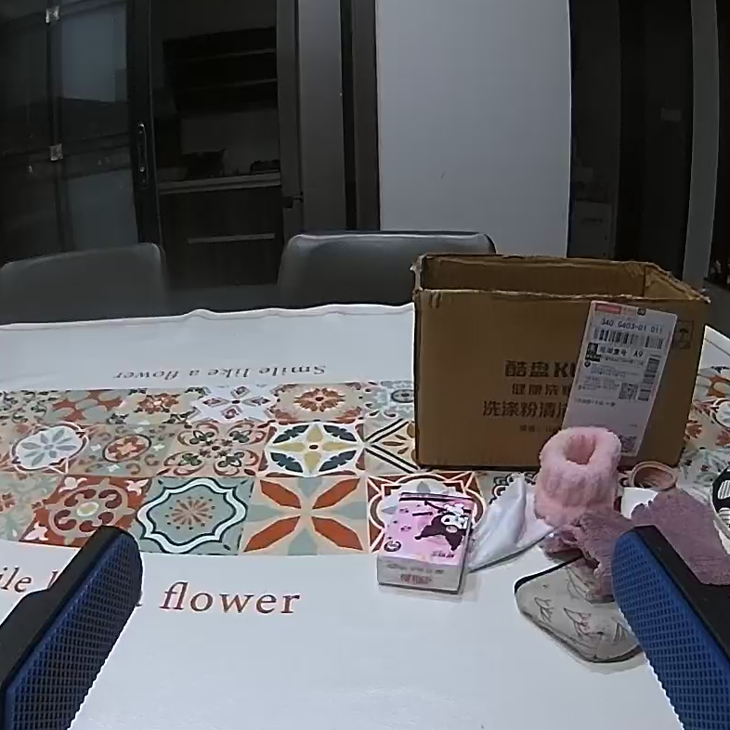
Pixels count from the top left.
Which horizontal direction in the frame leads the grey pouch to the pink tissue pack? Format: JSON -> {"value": "left"}
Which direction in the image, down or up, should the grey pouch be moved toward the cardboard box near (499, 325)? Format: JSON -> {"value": "up"}
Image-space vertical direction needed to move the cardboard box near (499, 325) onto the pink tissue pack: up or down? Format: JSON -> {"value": "down"}
